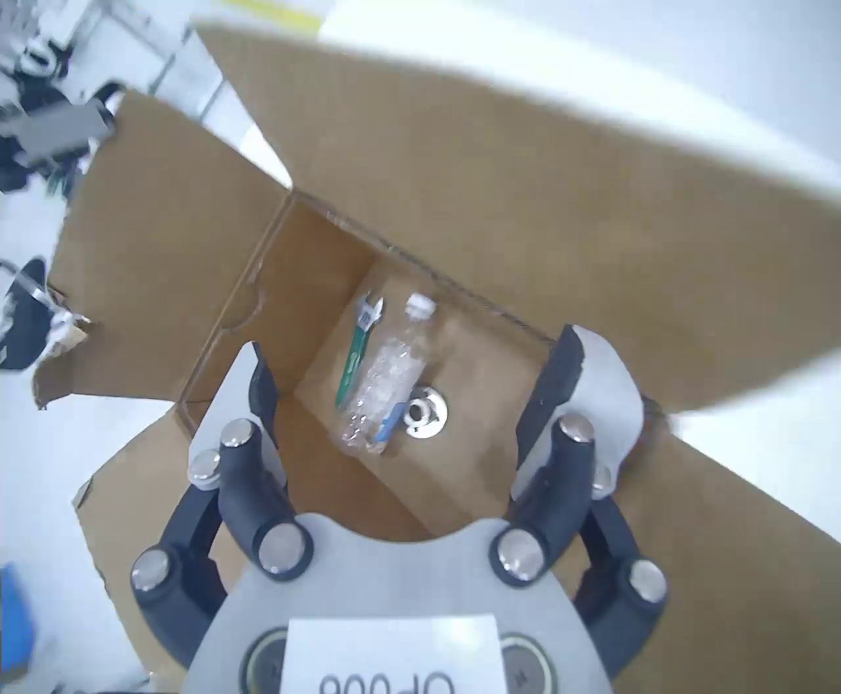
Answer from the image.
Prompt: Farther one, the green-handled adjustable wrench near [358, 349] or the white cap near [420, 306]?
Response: the green-handled adjustable wrench

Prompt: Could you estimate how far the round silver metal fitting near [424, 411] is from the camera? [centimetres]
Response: roughly 34.2 centimetres

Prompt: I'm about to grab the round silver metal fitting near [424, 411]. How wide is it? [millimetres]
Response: roughly 45 millimetres

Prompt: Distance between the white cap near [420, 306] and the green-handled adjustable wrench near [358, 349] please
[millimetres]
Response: roughly 104 millimetres

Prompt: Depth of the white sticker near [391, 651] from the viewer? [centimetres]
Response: roughly 4.5 centimetres

